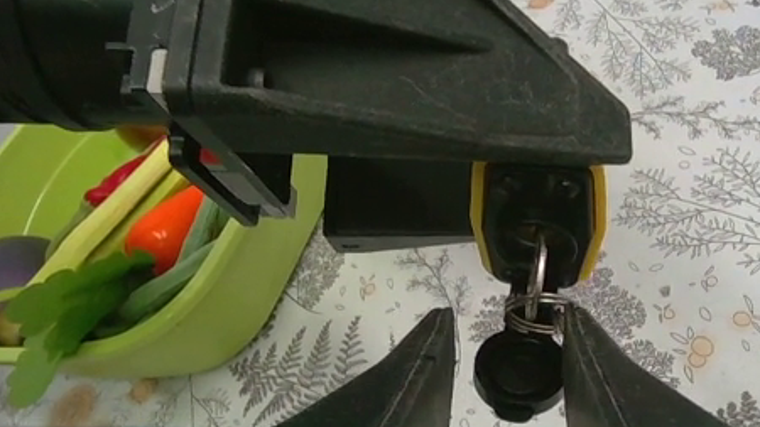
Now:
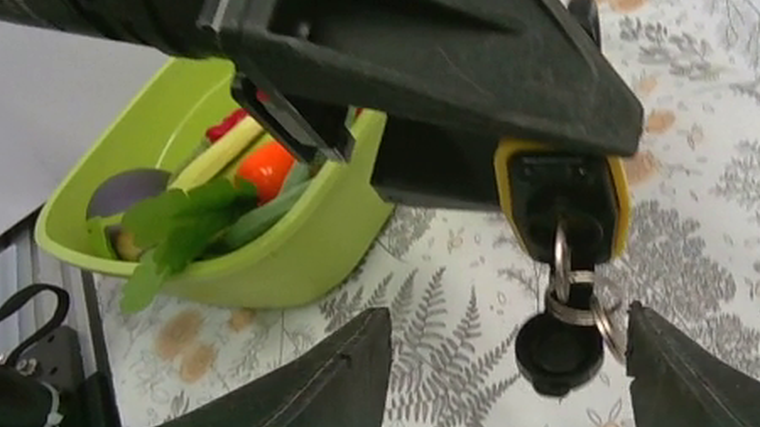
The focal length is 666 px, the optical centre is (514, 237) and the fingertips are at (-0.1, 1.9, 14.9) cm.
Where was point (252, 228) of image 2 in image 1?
[153, 299]
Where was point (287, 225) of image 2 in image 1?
[195, 290]
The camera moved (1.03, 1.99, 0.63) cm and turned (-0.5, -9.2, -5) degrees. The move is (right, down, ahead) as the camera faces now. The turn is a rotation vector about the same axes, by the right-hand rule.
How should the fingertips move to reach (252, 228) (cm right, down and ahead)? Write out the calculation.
Match in image 1: (153, 299)
Lens distortion: small
Corrected for the turn = (153, 299) rotated by (0.5, 9.2, 5) degrees = (278, 264)
Disparity in y = 264 - 228 = 36 px
Pixels from centre = 264 - 237 = 27 px
Depth = (focal length * move down - pixels from centre * move ahead) / disparity = (666 * 1.99 - 27 * 0.63) / 36 = (1325.34 - 17.01) / 36 = 1308.33 / 36 = 36.3 cm
Right of the camera = (x - centre x) * depth / focal length = (252 - 514) * 36.3 / 666 = -14.3 cm
Down from the camera = (y - centre y) * depth / focal length = (228 - 237) * 36.3 / 666 = -0.5 cm
From the fingertips = (right, down, depth) - fingertips = (-14.3, -0.5, 36.3) - (-0.1, 1.9, 14.9) = (-14.2, -2.4, 21.4) cm
Between the fingers? no
